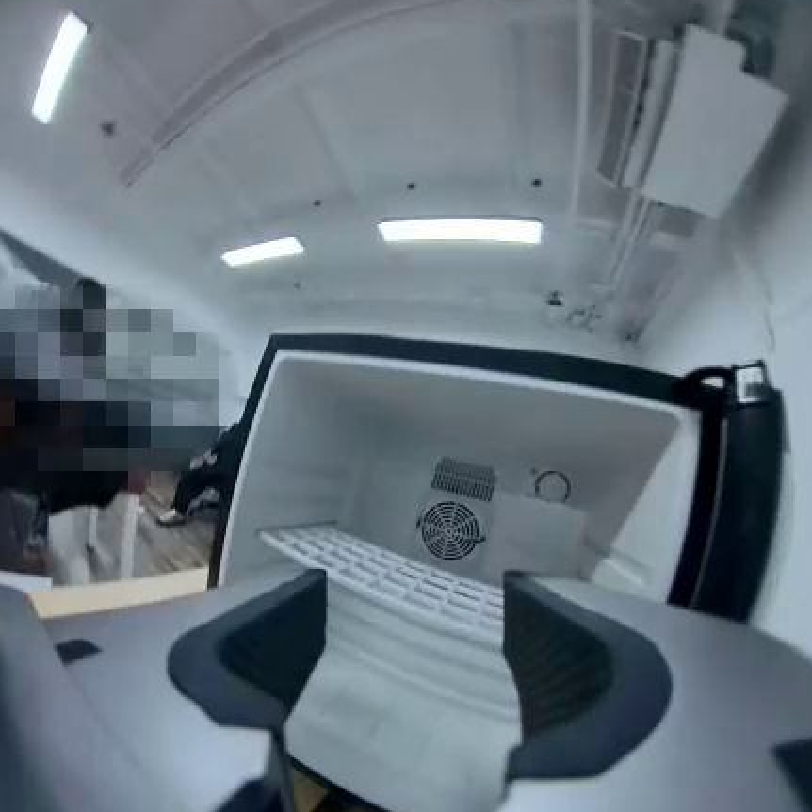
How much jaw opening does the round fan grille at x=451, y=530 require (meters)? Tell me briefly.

The round fan grille at x=451, y=530 measures 0.083 meters across.

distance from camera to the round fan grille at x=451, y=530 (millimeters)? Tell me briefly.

From the viewpoint of this photo, the round fan grille at x=451, y=530 is 374 millimeters away.

